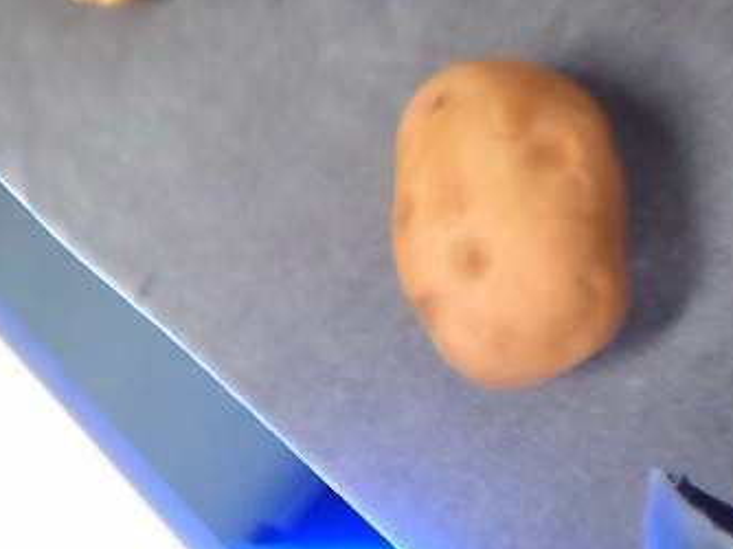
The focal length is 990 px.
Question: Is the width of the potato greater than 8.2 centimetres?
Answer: No.

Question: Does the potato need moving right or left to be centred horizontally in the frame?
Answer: Left.

